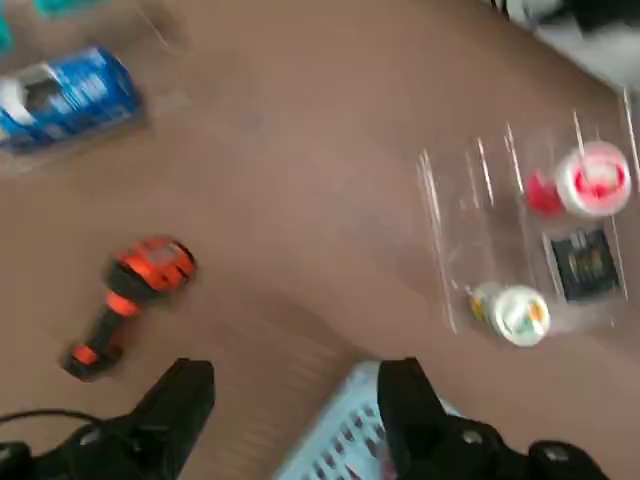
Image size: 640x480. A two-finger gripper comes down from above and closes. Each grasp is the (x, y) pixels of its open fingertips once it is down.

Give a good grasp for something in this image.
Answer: [[496, 343], [525, 279]]

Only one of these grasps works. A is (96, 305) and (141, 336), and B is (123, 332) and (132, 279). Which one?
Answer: A

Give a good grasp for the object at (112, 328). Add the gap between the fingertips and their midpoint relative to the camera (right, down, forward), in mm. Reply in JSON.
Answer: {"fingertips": [[103, 299], [150, 318]], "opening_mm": 65, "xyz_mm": [-244, 80, 478]}

